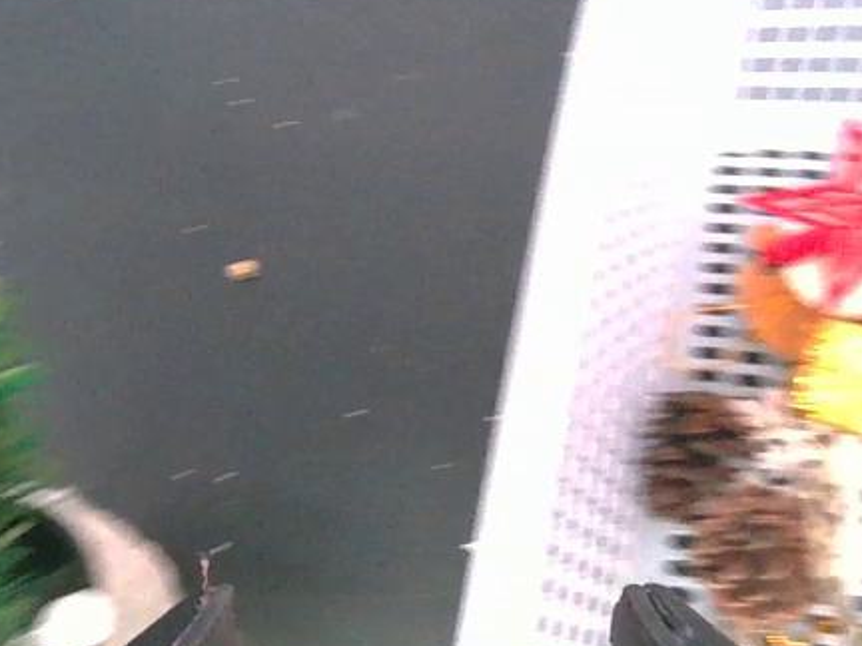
- Pushing the white bulb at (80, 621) from its left side in the image, would it travel toward the edge or the middle of the photo?
- the middle
- If you cut the photo in half but wanted to keep the white bulb, which half would you keep, right or left?
- left
